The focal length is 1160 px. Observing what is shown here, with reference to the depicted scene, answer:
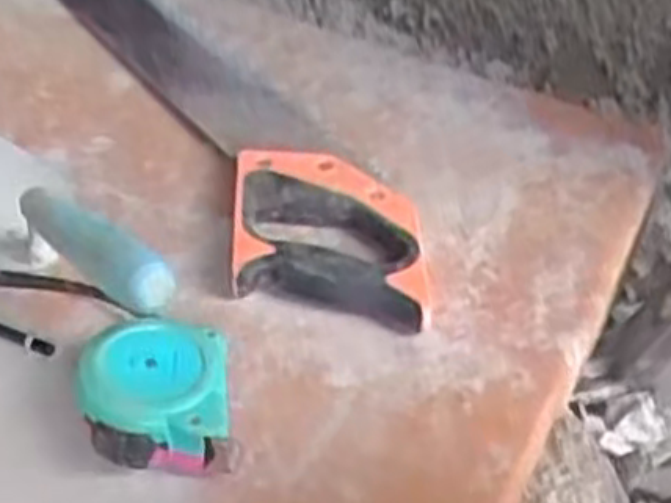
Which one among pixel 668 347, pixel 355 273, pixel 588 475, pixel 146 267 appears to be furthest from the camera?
pixel 668 347

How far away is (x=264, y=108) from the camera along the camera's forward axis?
789 millimetres

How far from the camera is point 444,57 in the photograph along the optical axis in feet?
3.183

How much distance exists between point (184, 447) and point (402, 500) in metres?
0.109

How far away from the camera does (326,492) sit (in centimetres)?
56.0

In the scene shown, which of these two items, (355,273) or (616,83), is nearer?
(355,273)

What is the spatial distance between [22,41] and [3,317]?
0.858 feet

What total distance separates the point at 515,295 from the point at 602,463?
0.490ft

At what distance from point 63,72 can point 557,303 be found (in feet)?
1.240

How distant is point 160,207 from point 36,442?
196 millimetres

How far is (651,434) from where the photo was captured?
2.652 ft

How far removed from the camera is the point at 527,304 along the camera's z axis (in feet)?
2.236

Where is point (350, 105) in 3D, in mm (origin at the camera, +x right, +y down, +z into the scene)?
(10, -104, 832)

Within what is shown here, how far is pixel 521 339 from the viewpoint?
0.660 meters

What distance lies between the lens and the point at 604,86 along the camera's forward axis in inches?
36.39

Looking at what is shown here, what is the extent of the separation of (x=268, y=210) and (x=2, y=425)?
0.685ft

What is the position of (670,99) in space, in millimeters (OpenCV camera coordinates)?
(259, -117, 918)

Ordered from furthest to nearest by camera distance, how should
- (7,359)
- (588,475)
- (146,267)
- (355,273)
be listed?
(588,475), (355,273), (7,359), (146,267)

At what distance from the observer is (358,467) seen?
574 millimetres

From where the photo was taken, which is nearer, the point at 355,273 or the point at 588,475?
the point at 355,273

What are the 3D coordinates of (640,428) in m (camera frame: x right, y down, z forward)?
(0.211, 0.123, 0.808)

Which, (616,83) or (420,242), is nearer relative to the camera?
(420,242)

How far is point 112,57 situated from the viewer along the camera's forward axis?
31.81 inches
